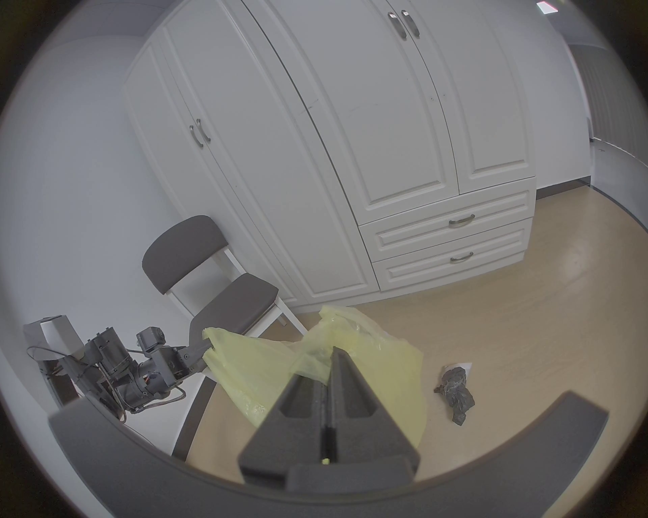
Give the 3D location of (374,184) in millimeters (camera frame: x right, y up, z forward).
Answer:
(172, 251, 553)

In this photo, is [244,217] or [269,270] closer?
[244,217]

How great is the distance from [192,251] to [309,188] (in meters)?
0.57

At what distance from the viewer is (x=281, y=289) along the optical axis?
0.94m

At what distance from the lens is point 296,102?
16.83 inches

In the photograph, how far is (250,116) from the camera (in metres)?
0.46

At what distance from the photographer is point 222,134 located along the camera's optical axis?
1.650ft

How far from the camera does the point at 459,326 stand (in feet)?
1.90

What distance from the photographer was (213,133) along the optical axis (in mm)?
499

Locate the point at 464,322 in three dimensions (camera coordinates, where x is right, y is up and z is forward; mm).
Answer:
(579, -260, 577)

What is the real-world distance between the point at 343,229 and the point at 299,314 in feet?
2.10

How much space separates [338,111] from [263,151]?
28.2cm

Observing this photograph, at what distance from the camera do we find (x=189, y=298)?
2.868 ft

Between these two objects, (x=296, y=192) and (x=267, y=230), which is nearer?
(x=296, y=192)

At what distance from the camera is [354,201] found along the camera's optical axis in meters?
0.60

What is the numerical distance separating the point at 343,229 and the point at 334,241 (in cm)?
6.6

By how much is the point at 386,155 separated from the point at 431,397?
2.661ft

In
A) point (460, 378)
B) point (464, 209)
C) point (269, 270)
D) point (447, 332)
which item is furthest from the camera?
point (269, 270)

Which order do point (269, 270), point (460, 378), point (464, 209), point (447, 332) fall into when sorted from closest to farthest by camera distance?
point (460, 378) < point (464, 209) < point (447, 332) < point (269, 270)

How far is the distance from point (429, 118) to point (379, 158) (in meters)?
0.21

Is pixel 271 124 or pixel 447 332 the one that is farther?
pixel 447 332

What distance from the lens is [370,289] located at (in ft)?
2.75

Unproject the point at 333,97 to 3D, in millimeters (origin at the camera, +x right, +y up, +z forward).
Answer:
(30, 483, 406)
